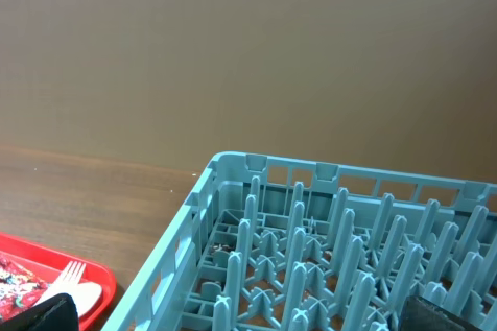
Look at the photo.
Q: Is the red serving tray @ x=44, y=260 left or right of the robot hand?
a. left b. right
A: a.
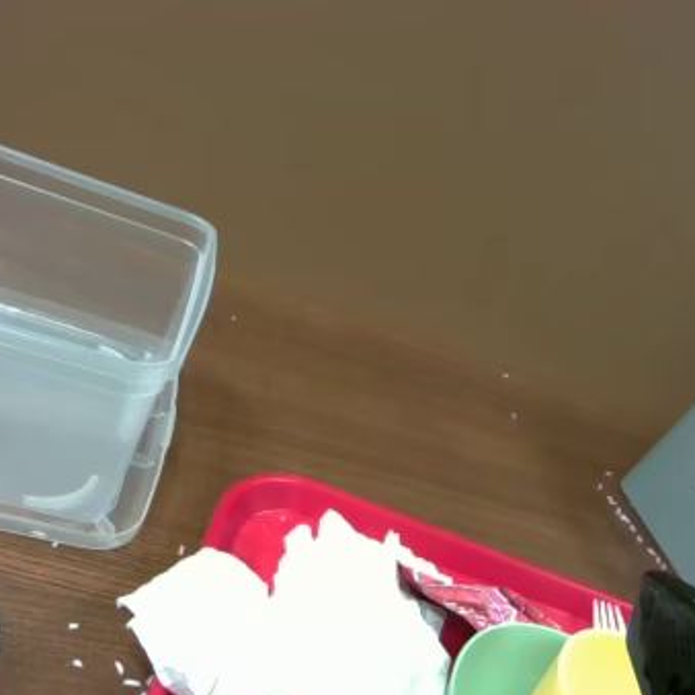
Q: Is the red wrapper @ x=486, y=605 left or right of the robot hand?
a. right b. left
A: a.
